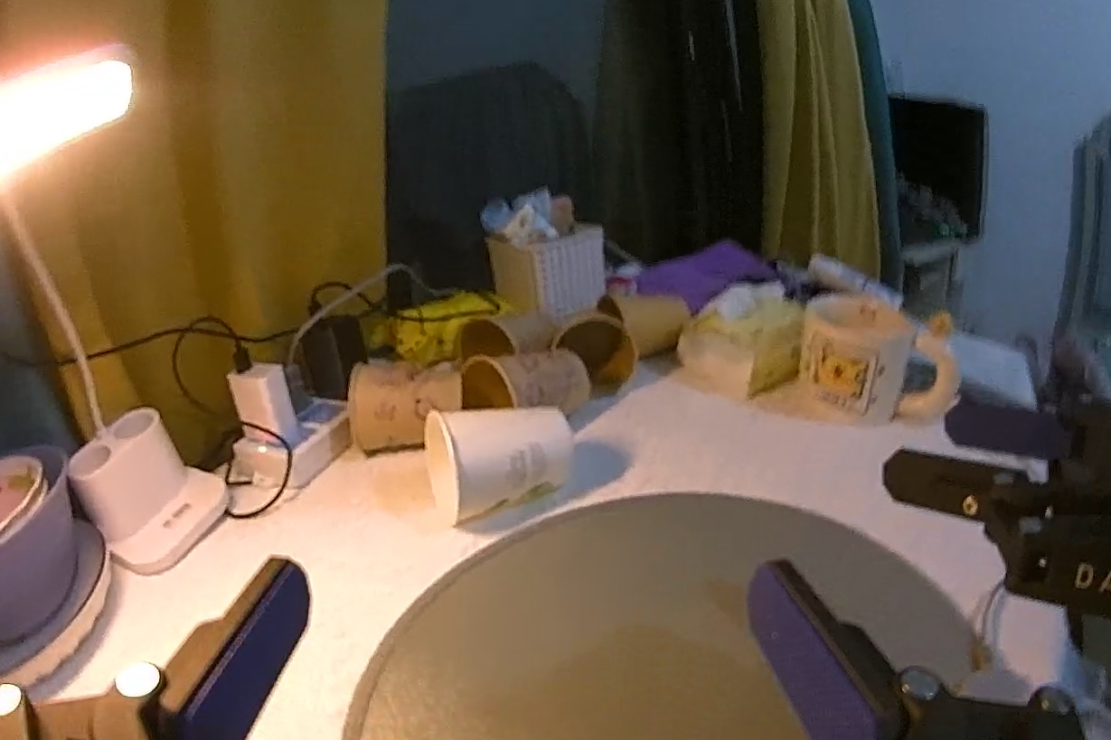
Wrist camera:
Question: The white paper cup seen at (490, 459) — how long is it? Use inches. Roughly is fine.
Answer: ~4 in

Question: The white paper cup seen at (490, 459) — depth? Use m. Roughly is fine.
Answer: ~0.32 m

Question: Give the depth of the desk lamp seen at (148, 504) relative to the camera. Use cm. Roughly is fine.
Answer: ~34 cm

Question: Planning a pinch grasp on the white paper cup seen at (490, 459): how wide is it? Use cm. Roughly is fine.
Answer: ~6 cm

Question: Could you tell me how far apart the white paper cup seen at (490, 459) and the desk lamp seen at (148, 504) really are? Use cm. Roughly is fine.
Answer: ~26 cm

